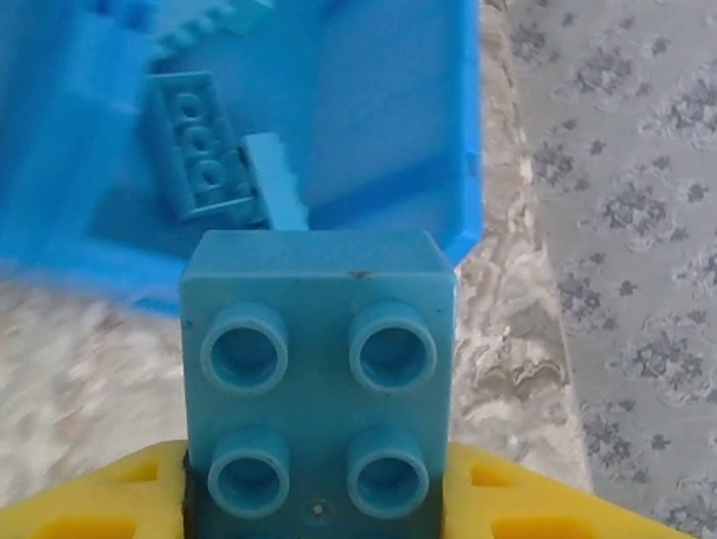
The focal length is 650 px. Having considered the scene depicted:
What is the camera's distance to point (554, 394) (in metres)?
0.45

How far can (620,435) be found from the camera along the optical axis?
20.72 inches

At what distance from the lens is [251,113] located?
33.1 cm

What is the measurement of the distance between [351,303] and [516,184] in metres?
0.43

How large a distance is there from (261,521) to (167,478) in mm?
12

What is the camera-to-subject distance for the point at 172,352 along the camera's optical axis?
0.28 m

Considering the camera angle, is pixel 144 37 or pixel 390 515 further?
pixel 144 37

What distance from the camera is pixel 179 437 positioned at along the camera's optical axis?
0.28m

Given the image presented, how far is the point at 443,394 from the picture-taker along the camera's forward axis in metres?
0.07

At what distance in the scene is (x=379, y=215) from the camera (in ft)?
0.96

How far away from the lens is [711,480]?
47.7 cm

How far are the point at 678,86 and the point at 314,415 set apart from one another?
0.51m

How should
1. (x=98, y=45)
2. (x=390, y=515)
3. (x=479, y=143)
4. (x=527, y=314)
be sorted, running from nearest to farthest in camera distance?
(x=390, y=515), (x=98, y=45), (x=479, y=143), (x=527, y=314)

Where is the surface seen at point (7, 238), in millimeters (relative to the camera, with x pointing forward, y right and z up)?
(192, -109, 9)

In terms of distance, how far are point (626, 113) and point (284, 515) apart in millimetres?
519

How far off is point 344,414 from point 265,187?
22.8cm

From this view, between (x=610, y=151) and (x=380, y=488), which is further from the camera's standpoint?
(x=610, y=151)

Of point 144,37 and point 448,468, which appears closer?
point 448,468

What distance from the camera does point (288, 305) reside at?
7.0 centimetres

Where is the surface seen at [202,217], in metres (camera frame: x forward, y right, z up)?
(0.290, -0.071, 0.024)

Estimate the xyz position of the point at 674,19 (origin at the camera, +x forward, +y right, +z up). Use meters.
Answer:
(0.493, 0.235, 0.187)

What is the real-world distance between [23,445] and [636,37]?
1.661ft

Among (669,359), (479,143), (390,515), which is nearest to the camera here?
(390,515)
